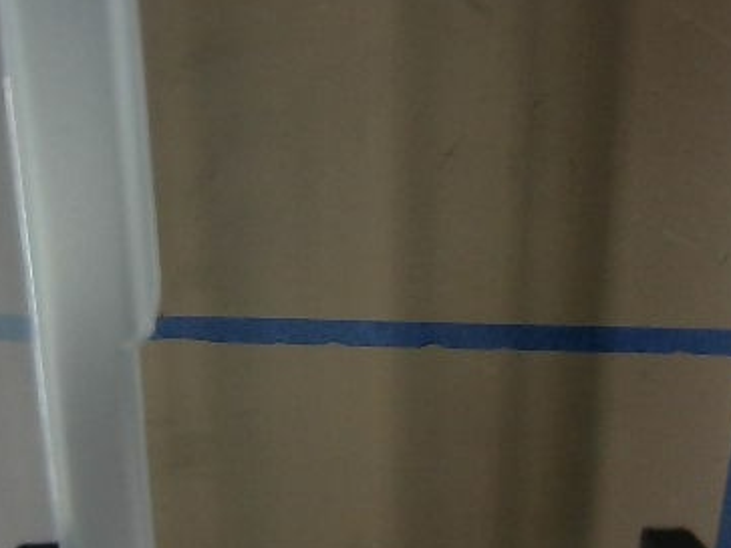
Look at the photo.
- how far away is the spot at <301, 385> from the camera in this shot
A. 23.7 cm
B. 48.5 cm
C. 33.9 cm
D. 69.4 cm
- C
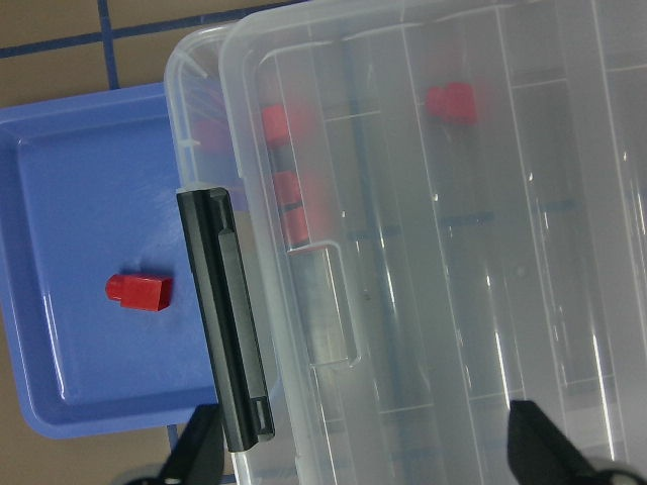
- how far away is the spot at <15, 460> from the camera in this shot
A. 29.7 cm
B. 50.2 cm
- B
